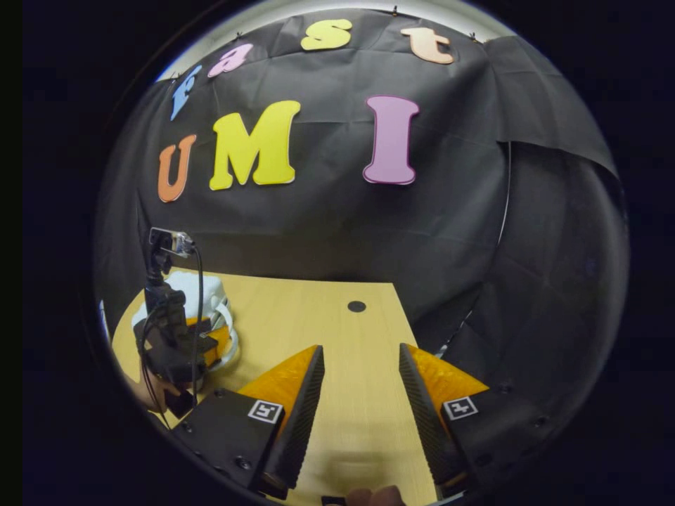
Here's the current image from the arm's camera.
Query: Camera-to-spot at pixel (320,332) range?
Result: About 598 millimeters
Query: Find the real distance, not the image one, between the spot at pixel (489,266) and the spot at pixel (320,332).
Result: About 753 millimeters
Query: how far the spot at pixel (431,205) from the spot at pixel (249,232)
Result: About 649 millimeters
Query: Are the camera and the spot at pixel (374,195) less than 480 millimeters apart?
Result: Nope
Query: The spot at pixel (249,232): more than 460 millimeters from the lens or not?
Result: Yep
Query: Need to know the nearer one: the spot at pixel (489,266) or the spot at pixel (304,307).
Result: The spot at pixel (304,307)
